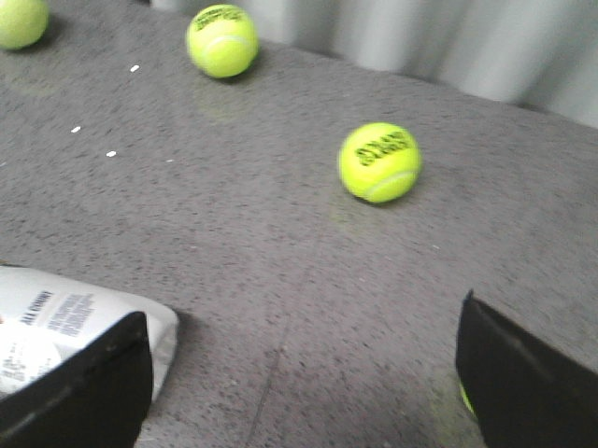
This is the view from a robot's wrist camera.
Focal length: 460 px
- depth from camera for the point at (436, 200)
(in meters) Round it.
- 0.43 meters
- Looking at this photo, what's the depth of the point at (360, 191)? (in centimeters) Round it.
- 39 centimeters
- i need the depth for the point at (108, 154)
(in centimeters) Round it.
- 42 centimeters
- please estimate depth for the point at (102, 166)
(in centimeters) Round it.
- 42 centimeters
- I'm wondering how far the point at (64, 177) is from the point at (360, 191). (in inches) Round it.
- 10 inches
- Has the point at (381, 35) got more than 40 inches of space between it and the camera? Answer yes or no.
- no
